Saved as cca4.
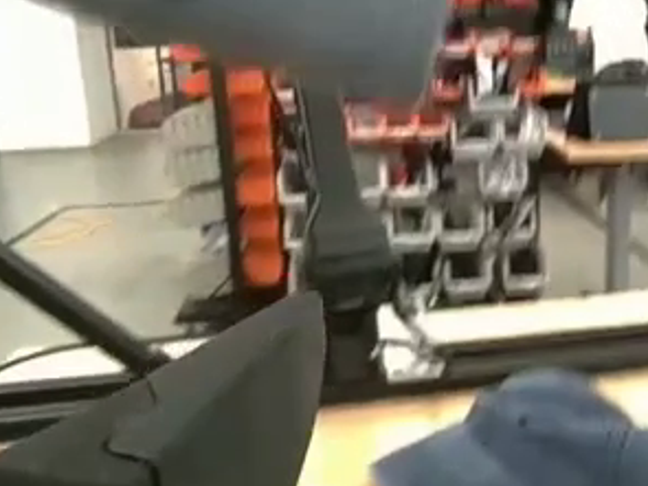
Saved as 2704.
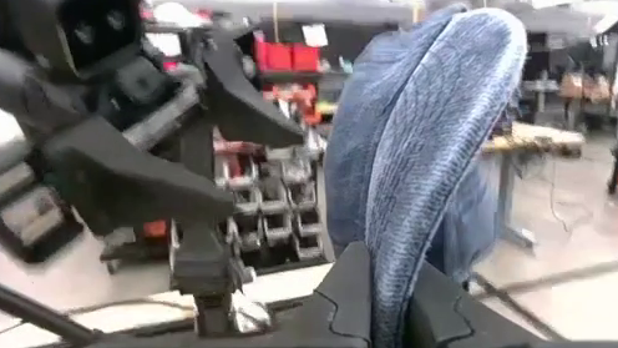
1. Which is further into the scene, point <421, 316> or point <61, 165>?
point <61, 165>
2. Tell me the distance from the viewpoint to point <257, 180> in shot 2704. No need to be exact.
~7 ft
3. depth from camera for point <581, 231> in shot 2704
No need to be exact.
~9 ft
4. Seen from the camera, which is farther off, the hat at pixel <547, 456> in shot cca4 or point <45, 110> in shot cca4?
point <45, 110> in shot cca4
